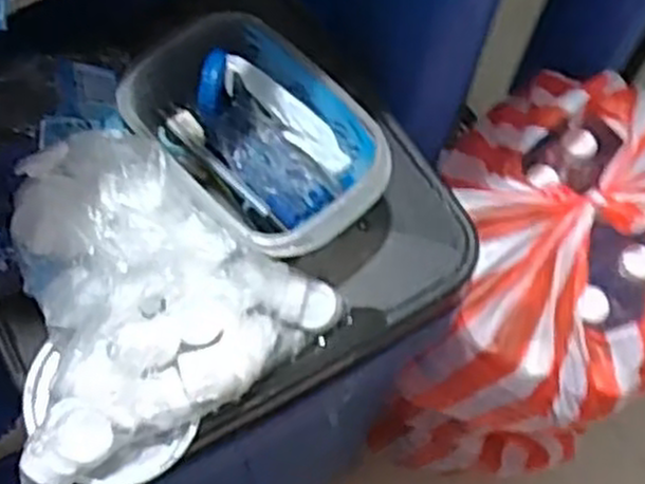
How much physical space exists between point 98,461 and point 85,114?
234 millimetres

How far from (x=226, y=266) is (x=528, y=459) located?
703 mm

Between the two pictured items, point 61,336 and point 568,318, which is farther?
point 568,318

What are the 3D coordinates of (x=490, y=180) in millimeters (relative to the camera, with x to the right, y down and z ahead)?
(150, -56, 769)

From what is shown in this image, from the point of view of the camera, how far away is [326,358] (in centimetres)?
56.4

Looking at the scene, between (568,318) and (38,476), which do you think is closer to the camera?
(38,476)

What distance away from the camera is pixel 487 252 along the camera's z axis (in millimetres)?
748

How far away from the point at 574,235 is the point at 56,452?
0.472m

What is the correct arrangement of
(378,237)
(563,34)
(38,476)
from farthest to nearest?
1. (563,34)
2. (378,237)
3. (38,476)

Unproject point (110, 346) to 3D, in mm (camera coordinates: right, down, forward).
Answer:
(-128, 63, 498)

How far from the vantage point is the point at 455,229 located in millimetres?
593

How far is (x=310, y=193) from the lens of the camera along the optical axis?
54.2cm

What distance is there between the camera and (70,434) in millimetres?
488

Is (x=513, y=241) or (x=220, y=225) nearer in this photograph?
(x=220, y=225)

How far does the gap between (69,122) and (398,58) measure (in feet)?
0.822

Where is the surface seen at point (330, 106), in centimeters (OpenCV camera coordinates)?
(0.5, -9.1, 56.3)

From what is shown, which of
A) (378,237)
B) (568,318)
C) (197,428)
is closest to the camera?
(197,428)

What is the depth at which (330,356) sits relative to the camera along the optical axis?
0.563m

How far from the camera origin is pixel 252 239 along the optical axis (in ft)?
1.671

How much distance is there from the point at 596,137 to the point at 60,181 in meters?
0.537

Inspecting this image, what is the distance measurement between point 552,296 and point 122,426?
405mm

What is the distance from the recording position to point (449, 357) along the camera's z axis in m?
0.781

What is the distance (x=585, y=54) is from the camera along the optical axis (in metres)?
0.842
